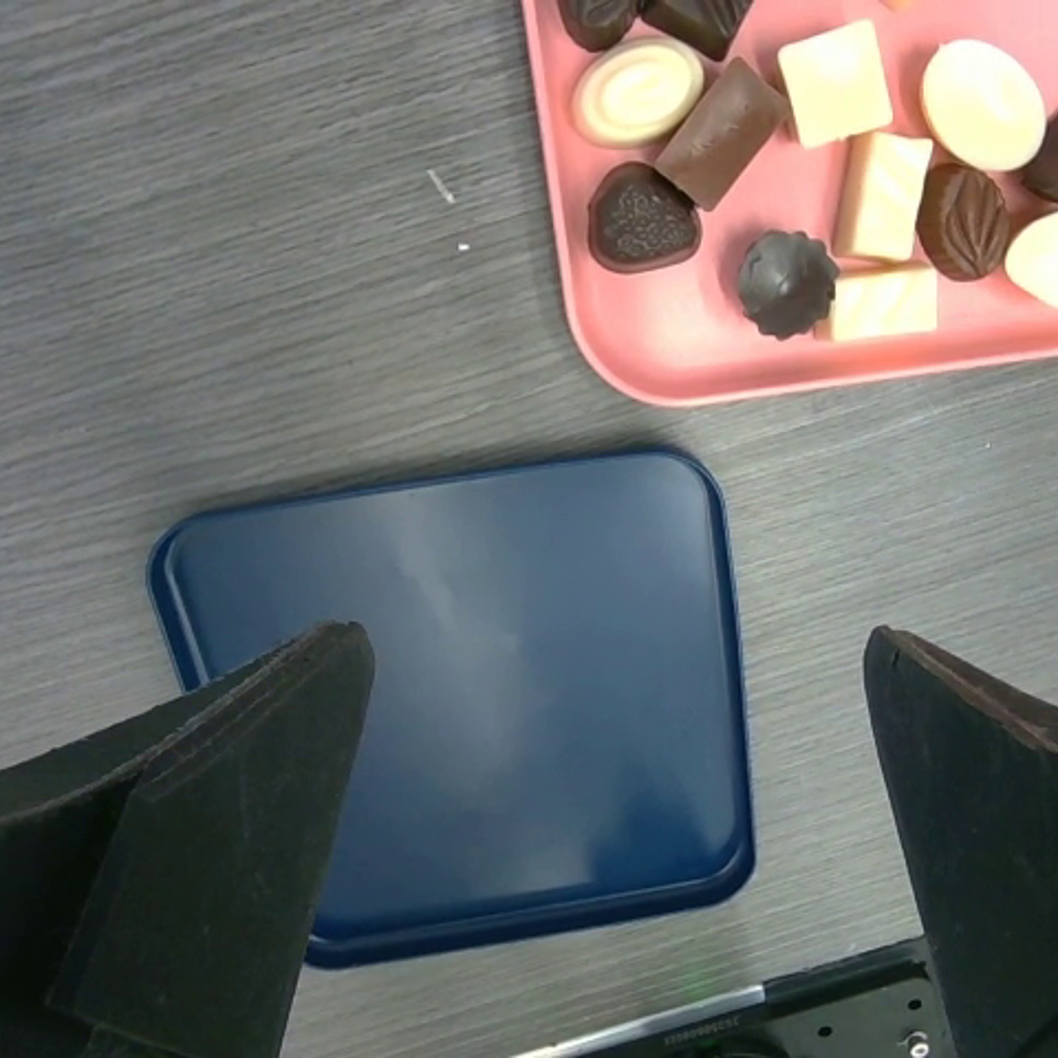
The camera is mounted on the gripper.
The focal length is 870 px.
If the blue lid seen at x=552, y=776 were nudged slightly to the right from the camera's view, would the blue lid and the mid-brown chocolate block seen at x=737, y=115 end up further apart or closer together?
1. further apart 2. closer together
2

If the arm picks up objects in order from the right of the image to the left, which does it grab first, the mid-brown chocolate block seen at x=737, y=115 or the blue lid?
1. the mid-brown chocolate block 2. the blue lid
1

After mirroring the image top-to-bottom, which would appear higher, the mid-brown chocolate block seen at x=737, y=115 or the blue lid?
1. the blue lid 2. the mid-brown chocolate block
1

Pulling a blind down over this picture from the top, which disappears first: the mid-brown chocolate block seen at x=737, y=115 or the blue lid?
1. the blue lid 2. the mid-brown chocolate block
2

